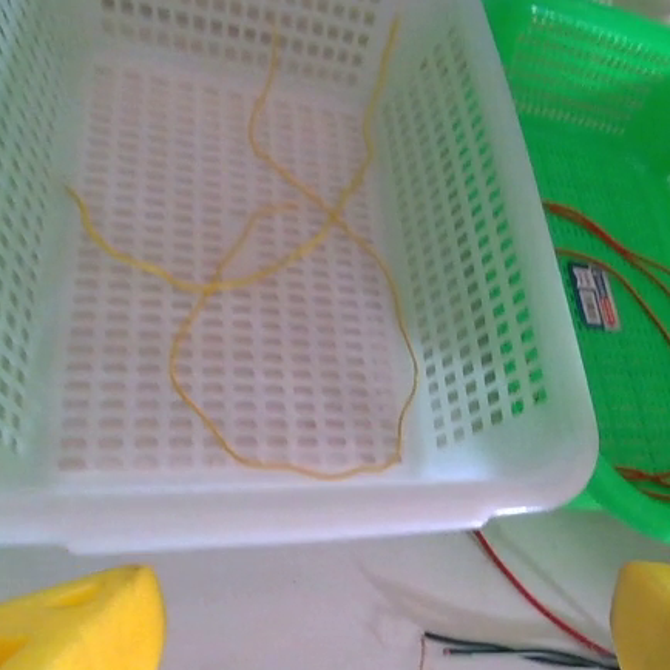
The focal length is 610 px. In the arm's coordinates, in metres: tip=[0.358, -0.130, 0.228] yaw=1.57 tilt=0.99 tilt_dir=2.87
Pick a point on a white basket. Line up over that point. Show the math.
White basket: at (39, 425)
Going straight down, the gripper lands at: (213, 661)
Error right in the picture ≈ -0.090 m
Error up in the picture ≈ 0.095 m
Picture right, in the arm's axes = (cos(yaw), sin(yaw)) = (cos(1.57), sin(1.57)) = (0.001, 1.000)
Picture up, in the arm's axes = (-sin(yaw), cos(yaw)) = (-1.000, 0.001)
Move = error right × picture right + error up × picture up = -0.090 × (0.001, 1.000) + 0.095 × (-1.000, 0.001) = (-0.095, -0.090) m
Target = tip + move = (0.358, -0.130) + (-0.095, -0.090) = (0.263, -0.220) m
Length of the move = √((-0.095)² + (-0.090)²) = 0.131 m
Lined up before the move (within 0.02 m)? 0.131 ≥ 0.02, so no
